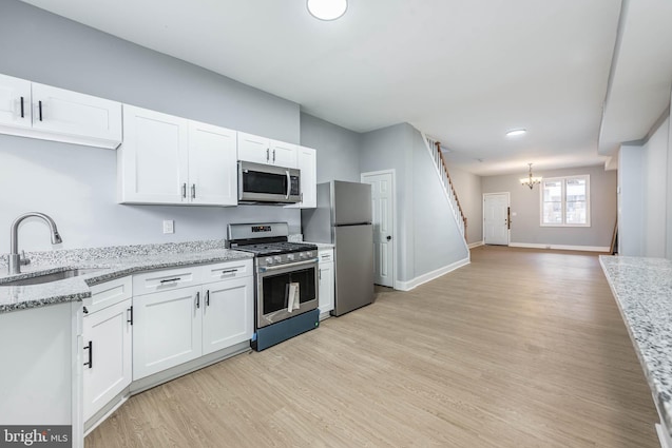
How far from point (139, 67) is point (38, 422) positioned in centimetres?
273

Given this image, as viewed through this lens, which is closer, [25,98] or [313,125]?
[25,98]

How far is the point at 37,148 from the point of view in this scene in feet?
6.85

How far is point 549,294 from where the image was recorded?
441 cm

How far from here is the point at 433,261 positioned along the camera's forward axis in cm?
566

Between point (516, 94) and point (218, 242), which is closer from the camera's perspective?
point (218, 242)

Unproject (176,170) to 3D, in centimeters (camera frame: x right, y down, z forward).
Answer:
(-143, -48, 252)

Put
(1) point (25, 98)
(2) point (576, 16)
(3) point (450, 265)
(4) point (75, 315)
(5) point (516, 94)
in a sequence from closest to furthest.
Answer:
(4) point (75, 315) → (1) point (25, 98) → (2) point (576, 16) → (5) point (516, 94) → (3) point (450, 265)

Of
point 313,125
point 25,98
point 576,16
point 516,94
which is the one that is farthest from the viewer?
point 313,125

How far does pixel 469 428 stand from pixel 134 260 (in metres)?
2.69

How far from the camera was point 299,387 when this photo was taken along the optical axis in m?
2.15

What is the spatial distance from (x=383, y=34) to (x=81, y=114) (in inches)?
97.9

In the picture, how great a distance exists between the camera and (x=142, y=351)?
6.77 ft

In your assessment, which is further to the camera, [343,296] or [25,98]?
[343,296]

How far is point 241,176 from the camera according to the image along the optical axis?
2.85 metres

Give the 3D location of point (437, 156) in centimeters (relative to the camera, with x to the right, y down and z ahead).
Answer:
(220, -147, 611)

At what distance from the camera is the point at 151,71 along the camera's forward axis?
105 inches

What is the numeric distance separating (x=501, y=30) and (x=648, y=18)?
0.92m

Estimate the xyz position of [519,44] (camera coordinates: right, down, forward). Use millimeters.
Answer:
(1721, -1683, 2630)

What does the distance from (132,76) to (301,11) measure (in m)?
1.64

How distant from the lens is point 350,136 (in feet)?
17.0

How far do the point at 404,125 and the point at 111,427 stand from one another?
4.94 metres

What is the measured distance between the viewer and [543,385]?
2127 millimetres
